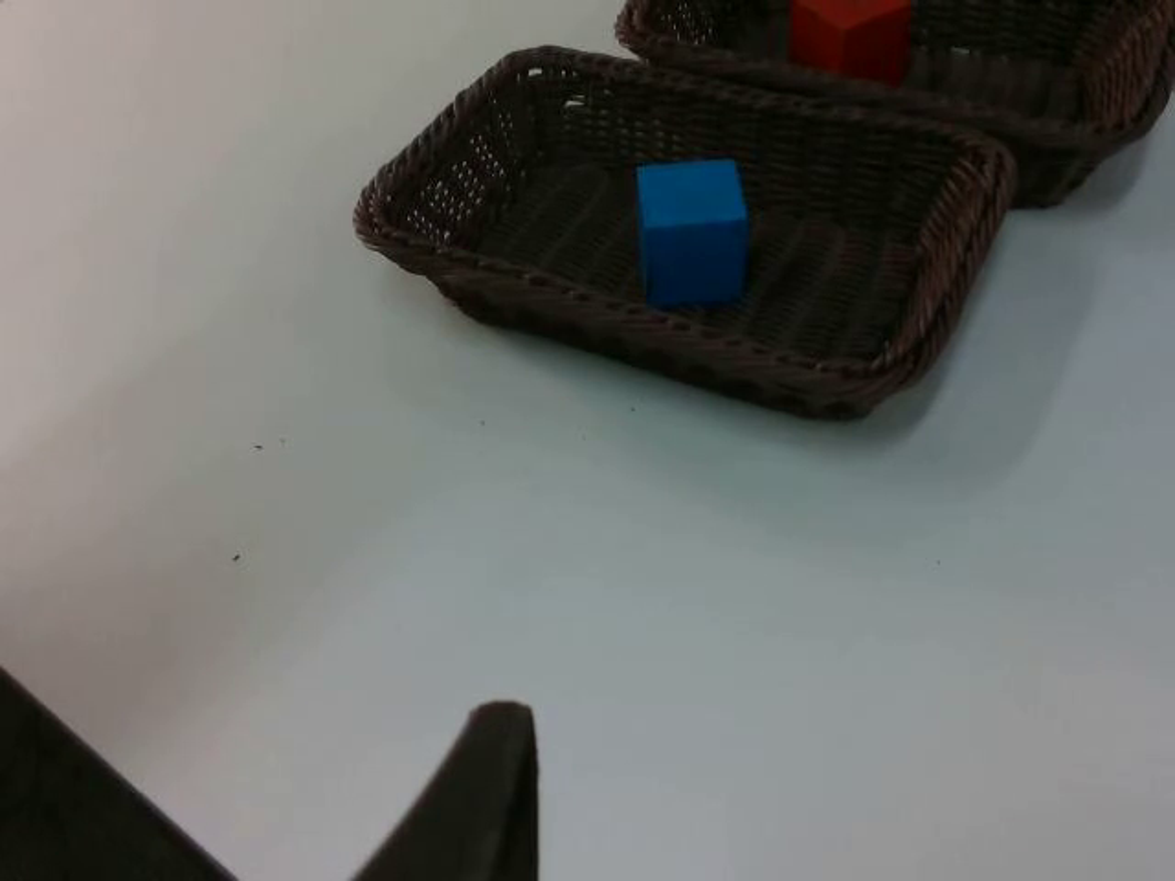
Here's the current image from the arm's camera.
If a spotlight crossed the photo starting at the right edge, would it light the red cube at pixel (849, 33) after or before lighting the centre?
Before.
Would the red cube at pixel (849, 33) have to move rightward in the picture to reach its centre?
No.
